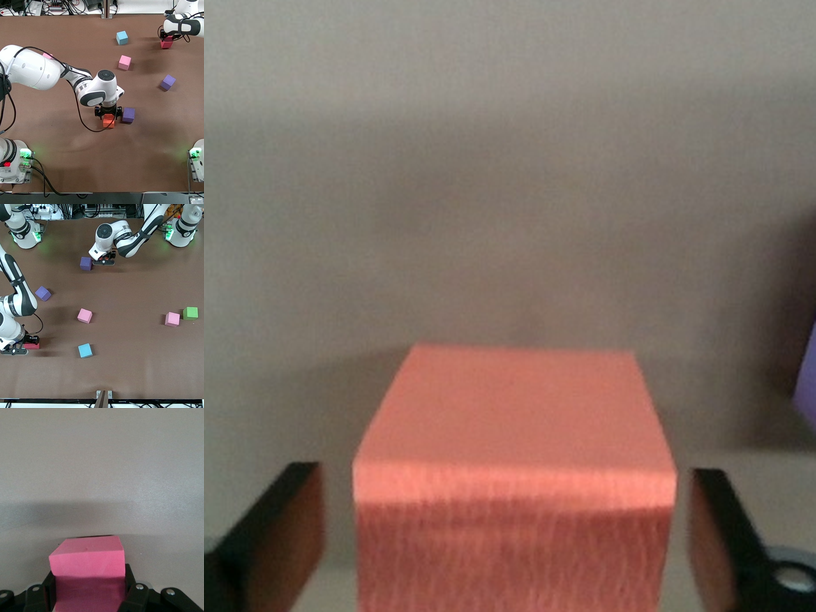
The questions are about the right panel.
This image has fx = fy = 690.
I want to know how far the orange block at (x=508, y=525) is from the camera.
approx. 12.2 centimeters
Relative to the gripper, how far over to the left or right is the orange block at (x=508, y=525)?
0.3 centimeters right
